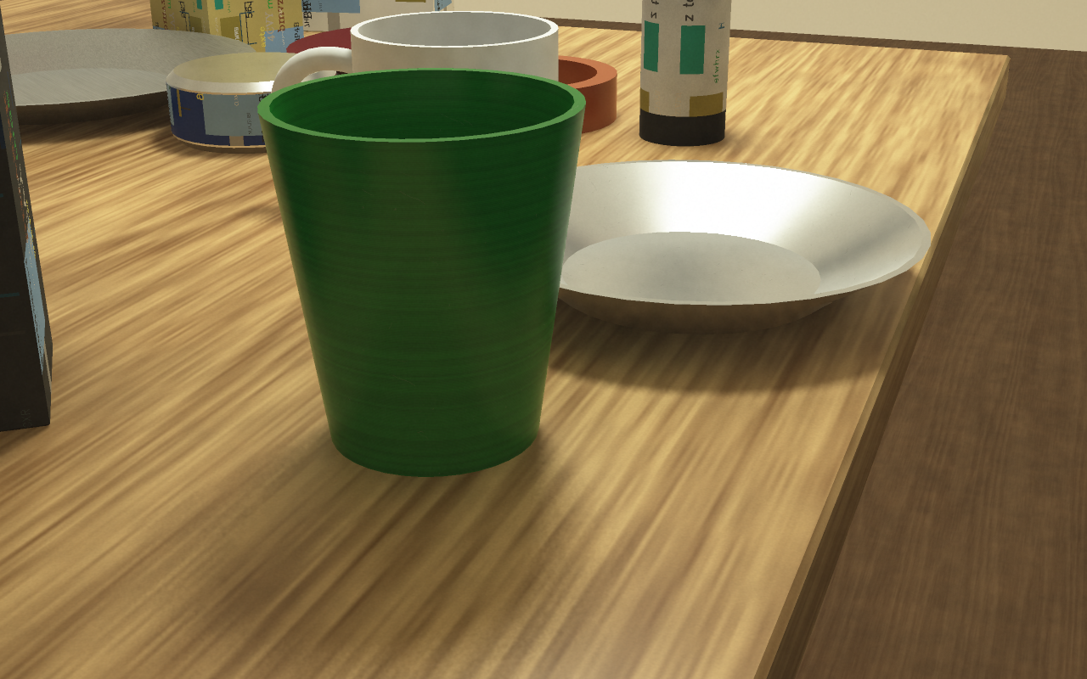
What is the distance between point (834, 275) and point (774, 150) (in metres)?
0.196

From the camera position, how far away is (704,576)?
0.319 metres

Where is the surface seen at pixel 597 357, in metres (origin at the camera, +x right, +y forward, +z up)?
(0.017, 0.437, -0.006)

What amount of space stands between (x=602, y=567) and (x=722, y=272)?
7.83 inches

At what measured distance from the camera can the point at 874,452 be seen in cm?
42.9

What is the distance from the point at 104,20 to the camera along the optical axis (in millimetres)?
1025

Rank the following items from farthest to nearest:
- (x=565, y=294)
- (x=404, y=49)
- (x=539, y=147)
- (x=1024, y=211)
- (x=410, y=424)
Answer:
(x=1024, y=211) → (x=404, y=49) → (x=565, y=294) → (x=410, y=424) → (x=539, y=147)

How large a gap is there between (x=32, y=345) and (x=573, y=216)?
22.5cm

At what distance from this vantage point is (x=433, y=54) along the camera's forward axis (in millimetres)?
524

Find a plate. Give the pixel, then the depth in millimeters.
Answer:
[726, 244], 529 millimeters

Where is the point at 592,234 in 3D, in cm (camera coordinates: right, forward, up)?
(1.9, 53.3, 4.1)

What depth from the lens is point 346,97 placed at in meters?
0.385

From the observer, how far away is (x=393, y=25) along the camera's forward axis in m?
0.589

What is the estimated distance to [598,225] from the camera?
1.768 feet

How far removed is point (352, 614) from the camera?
30.5 centimetres

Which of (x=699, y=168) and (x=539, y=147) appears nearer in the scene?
(x=539, y=147)

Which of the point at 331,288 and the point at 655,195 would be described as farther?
the point at 655,195

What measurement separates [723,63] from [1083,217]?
2.551 meters
